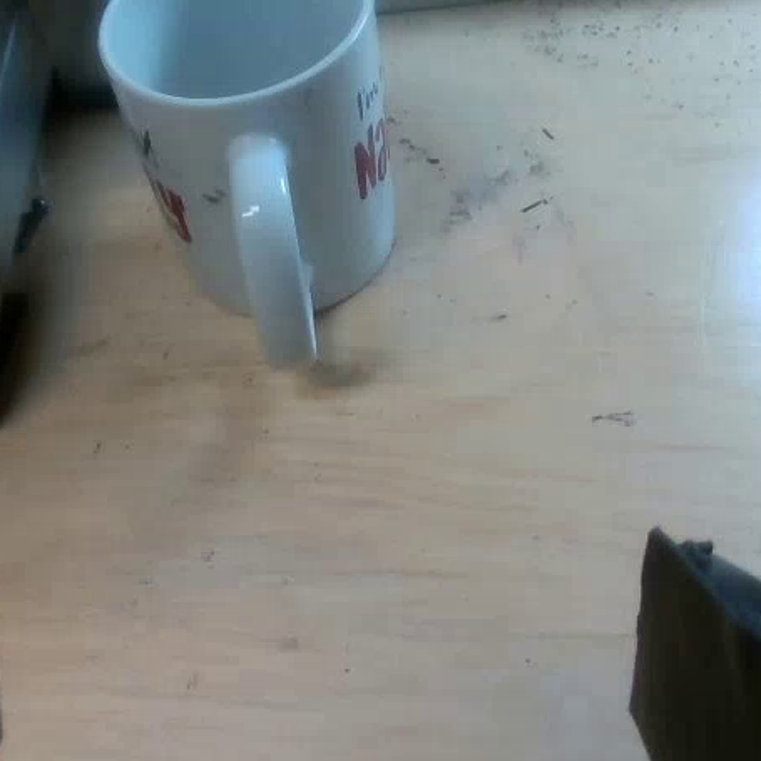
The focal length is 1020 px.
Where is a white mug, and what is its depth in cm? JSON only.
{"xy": [265, 151], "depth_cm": 28.3}
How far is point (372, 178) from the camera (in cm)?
32.5
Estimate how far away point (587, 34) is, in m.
0.41
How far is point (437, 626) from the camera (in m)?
0.29
